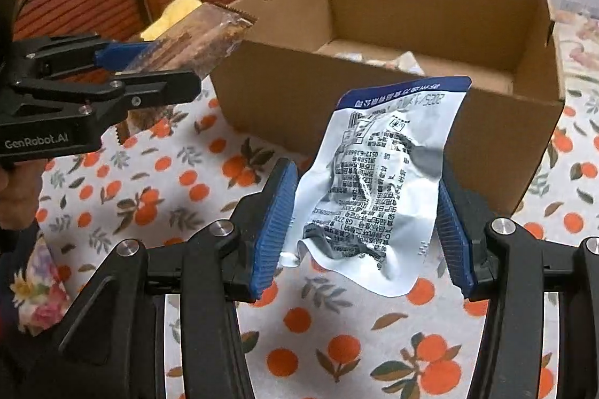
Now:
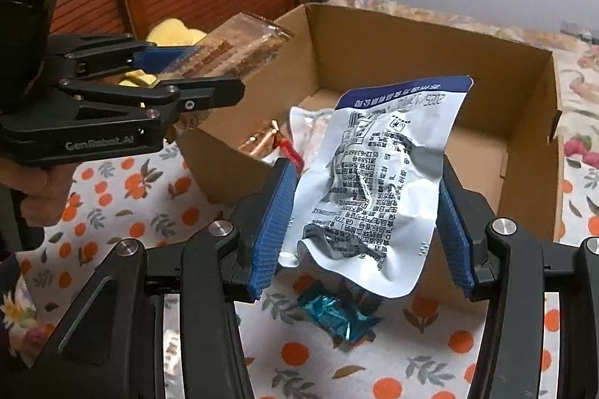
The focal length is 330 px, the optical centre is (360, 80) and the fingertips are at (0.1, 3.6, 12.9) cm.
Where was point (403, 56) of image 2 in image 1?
[412, 5]
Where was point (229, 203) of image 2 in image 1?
[255, 134]
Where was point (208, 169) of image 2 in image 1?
[237, 100]
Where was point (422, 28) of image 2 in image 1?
out of view
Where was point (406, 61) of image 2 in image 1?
[415, 10]
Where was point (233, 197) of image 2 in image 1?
[261, 125]
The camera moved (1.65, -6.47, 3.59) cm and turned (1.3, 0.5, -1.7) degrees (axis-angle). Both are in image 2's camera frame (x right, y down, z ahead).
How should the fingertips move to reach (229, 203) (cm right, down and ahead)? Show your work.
Match in image 1: (255, 134)
Lens distortion: too large to triangulate
Estimated depth ~ 28.5 cm
Right of the camera ~ -12.7 cm
Down from the camera ~ 11.9 cm
From the fingertips = (right, down, depth) - fingertips = (-12.7, 11.9, 28.5) - (0.1, 3.6, 12.9) = (-12.8, 8.3, 15.6) cm
If I closed now, would that point be between the fingertips? no
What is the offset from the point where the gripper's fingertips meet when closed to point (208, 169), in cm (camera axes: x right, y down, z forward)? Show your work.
Match in image 1: (237, 100)
Lens distortion: too large to triangulate
Estimated depth ~ 25.5 cm
Right of the camera ~ -13.1 cm
Down from the camera ~ 7.7 cm
From the fingertips = (right, down, depth) - fingertips = (-13.1, 7.7, 25.5) - (0.1, 3.6, 12.9) = (-13.2, 4.1, 12.6) cm
If I closed now, would that point be between the fingertips? no
